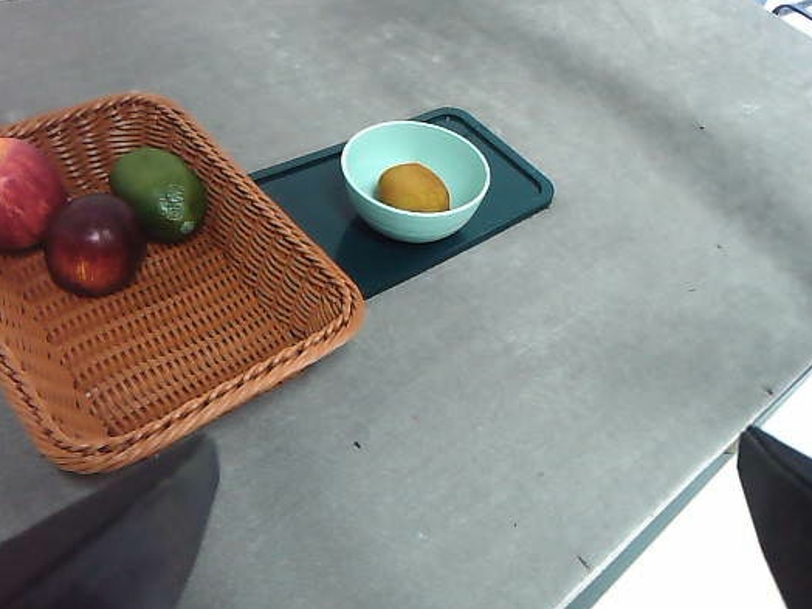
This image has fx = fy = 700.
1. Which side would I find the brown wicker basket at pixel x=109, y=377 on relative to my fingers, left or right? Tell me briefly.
Left!
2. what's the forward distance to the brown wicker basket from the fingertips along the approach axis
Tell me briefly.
Roughly 29.1 cm ahead of the tips.
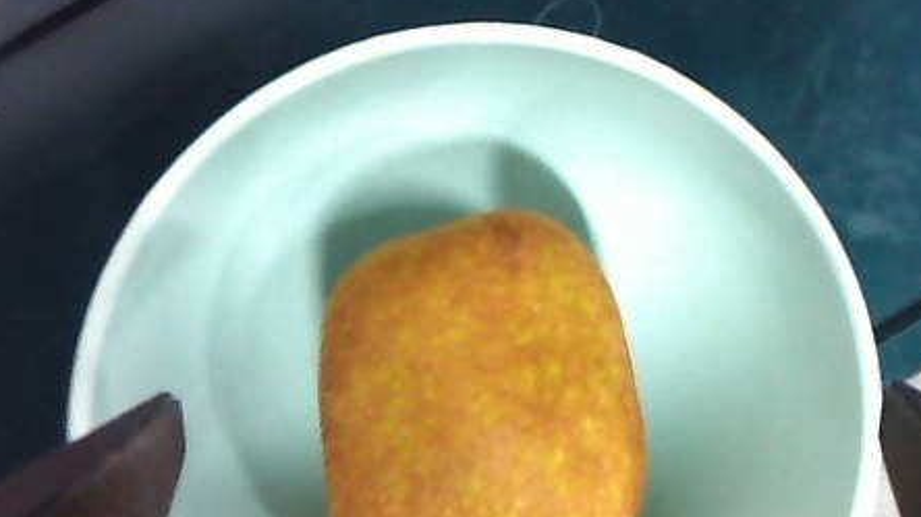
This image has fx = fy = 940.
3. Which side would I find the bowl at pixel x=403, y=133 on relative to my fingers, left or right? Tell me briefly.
Left!
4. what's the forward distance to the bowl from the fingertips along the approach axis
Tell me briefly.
Roughly 7.7 cm ahead of the tips.
